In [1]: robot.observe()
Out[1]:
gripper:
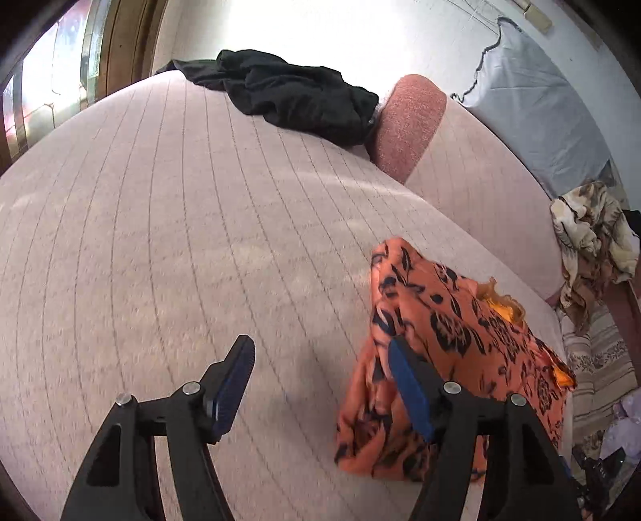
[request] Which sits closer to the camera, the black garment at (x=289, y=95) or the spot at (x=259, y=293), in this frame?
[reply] The spot at (x=259, y=293)
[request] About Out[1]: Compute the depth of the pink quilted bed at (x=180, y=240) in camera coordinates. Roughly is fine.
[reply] 176 mm
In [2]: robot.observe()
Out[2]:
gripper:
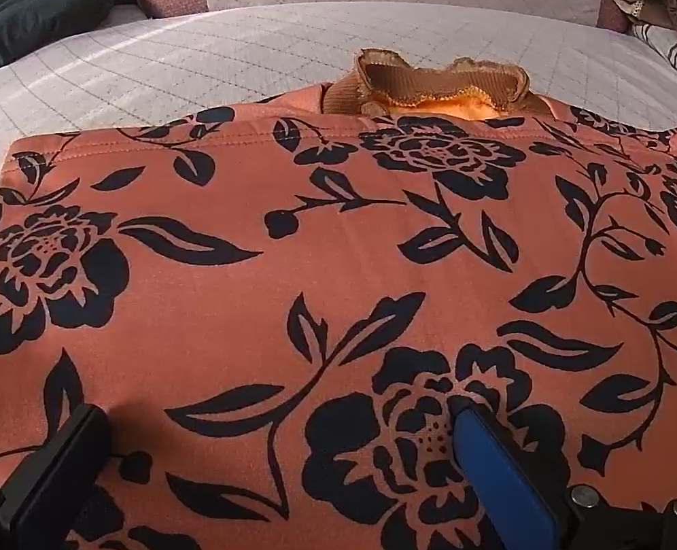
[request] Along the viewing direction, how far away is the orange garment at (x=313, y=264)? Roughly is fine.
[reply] 133 mm
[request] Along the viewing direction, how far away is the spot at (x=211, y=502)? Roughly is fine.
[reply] 86 mm
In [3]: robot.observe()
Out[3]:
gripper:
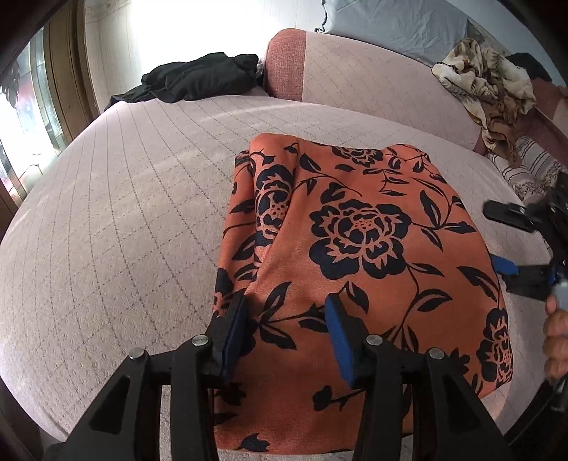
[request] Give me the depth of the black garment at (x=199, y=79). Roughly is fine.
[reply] 353 mm
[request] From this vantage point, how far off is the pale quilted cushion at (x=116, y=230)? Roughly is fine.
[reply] 174 mm
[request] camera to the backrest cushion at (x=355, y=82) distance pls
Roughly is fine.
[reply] 428 mm
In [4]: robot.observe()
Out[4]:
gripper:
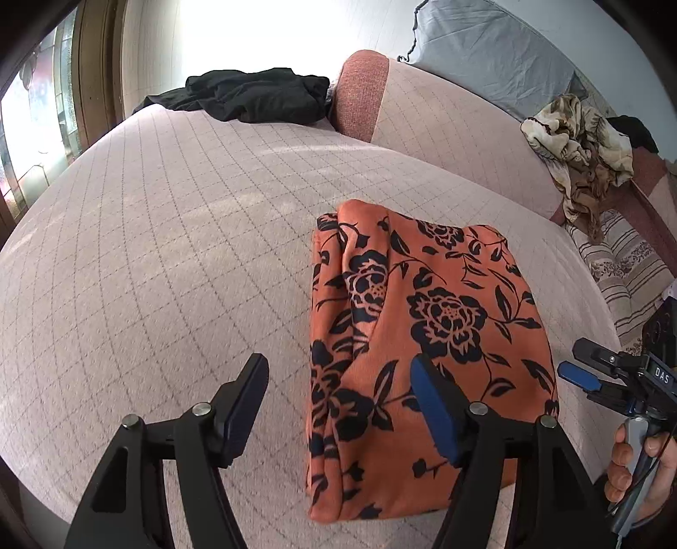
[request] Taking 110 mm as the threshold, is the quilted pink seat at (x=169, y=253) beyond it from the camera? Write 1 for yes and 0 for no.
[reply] 1
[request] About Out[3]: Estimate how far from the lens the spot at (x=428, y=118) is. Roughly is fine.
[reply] 462 mm
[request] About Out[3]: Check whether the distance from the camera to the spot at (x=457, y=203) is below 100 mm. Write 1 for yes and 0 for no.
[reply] 0
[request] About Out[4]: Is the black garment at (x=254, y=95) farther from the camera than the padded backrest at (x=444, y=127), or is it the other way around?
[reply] The padded backrest
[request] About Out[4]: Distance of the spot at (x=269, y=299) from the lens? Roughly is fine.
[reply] 210 mm
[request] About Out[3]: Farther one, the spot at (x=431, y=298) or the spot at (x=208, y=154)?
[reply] The spot at (x=208, y=154)
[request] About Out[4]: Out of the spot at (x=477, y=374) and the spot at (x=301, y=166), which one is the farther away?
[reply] The spot at (x=301, y=166)
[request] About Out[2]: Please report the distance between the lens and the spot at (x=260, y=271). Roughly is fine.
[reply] 129 mm
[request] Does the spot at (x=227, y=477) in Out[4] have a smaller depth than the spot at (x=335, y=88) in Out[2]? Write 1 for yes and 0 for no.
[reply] 1
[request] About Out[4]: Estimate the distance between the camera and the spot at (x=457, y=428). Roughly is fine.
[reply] 67 mm
